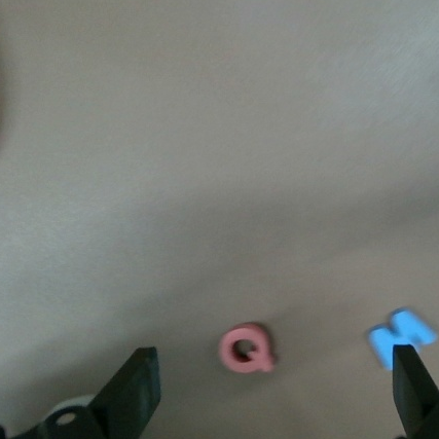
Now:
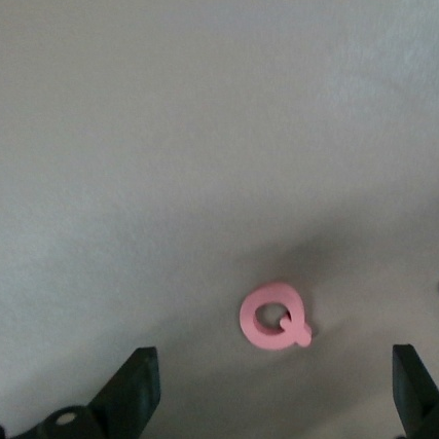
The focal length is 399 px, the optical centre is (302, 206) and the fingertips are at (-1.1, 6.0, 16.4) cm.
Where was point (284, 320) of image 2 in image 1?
[253, 352]
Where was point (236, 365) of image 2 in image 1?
[213, 383]
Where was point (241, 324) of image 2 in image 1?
[219, 351]
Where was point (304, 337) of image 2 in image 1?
[267, 365]
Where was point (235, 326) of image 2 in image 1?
[215, 351]
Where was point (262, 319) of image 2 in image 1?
[237, 350]
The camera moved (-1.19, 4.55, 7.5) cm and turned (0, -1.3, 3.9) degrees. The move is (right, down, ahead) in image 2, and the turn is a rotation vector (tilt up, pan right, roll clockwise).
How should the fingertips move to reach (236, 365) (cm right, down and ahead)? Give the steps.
In image 1: (213, 383)
Lens distortion: small, but the parallax is too slight for a reliable depth
Depth ≈ 20.7 cm
Right of the camera = (x - centre x) * depth / focal length = (236 - 302) * 20.7 / 399 = -3.4 cm
Down from the camera = (y - centre y) * depth / focal length = (365 - 206) * 20.7 / 399 = 8.2 cm
Offset = (right, down, depth) - fingertips = (-3.4, 8.2, 20.7) - (-1.1, 6.0, 16.4) = (-2.3, 2.2, 4.3) cm
Between the fingers? no
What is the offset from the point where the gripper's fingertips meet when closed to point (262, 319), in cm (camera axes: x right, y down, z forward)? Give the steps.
In image 1: (237, 350)
Lens distortion: small
Corrected for the turn = (237, 350) rotated by (0, 1.3, -3.9) degrees = (256, 353)
Shift in y = 353 - 319 = 34 px
Pixels from centre = 353 - 206 = 147 px
Depth = (focal length * move down - pixels from centre * move ahead) / shift = (399 * 4.55 - 147 * 7.5) / 34 = (1815.45 - 1102.5) / 34 = 712.95 / 34 = 21.0 cm
Right of the camera = (x - centre x) * depth / focal length = (262 - 302) * 21.0 / 399 = -2.1 cm
Down from the camera = (y - centre y) * depth / focal length = (319 - 206) * 21.0 / 399 = 5.9 cm
Offset = (right, down, depth) - fingertips = (-2.1, 5.9, 21.0) - (-1.1, 6.0, 16.4) = (-1.0, -0.1, 4.6) cm
Between the fingers? no
